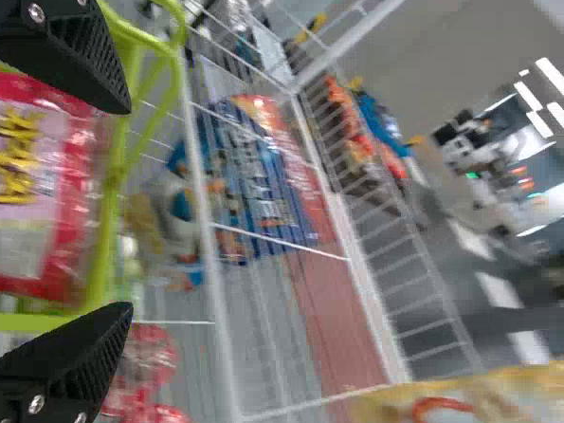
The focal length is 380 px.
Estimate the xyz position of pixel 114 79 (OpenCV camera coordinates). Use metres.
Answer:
(-0.065, -0.051, 0.143)

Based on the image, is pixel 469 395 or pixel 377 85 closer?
pixel 469 395

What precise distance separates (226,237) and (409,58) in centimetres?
184.5

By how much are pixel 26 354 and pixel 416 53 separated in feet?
7.175

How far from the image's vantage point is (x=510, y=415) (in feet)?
0.991

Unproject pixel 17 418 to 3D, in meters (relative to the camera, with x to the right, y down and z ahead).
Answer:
(-0.062, 0.048, 0.087)

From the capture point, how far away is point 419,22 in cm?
183.9

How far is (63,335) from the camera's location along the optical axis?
0.407ft

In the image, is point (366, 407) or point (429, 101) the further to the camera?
point (429, 101)

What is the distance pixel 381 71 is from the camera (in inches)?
79.47

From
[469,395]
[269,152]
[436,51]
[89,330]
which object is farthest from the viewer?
[436,51]

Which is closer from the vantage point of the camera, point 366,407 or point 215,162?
point 366,407

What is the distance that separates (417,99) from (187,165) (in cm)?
192.4

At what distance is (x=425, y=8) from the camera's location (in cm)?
179.3

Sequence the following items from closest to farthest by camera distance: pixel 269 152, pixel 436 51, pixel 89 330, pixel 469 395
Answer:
1. pixel 89 330
2. pixel 469 395
3. pixel 269 152
4. pixel 436 51

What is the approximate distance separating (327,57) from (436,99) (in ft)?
5.877

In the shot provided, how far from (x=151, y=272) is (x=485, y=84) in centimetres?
220.0

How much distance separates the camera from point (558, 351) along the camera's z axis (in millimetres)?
5871

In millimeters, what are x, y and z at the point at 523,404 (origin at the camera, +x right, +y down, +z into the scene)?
(195, 156, 302)

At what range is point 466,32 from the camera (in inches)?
74.20

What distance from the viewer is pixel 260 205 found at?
20.73 inches

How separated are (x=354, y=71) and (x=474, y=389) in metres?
1.933

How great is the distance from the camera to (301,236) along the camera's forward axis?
0.527 metres
